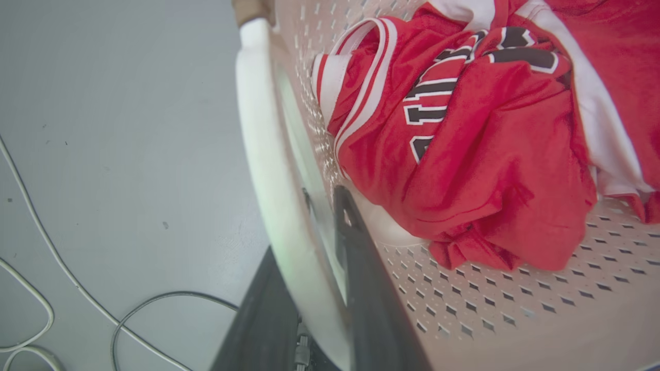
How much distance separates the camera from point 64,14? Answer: Around 43.7cm
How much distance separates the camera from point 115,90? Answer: Around 45.1cm
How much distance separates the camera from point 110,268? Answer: Around 46.5cm
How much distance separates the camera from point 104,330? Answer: Around 47.1cm
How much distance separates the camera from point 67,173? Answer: Around 45.6cm
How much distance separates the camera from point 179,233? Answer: Around 46.3cm
